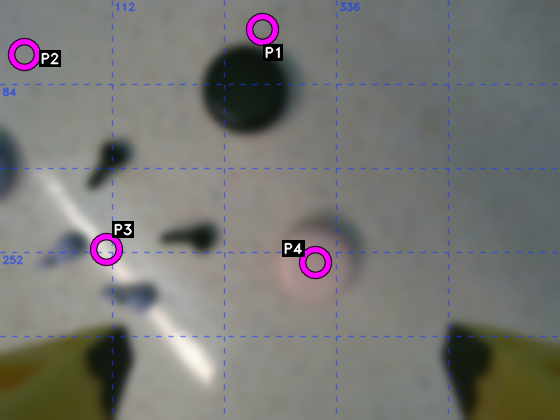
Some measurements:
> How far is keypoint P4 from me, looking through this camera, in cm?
20.2
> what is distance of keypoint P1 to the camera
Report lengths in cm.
20.5
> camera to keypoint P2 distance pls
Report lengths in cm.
20.5
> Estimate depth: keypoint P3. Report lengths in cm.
22.0
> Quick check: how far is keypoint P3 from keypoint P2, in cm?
12.8
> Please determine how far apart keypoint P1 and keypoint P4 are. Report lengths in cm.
14.3
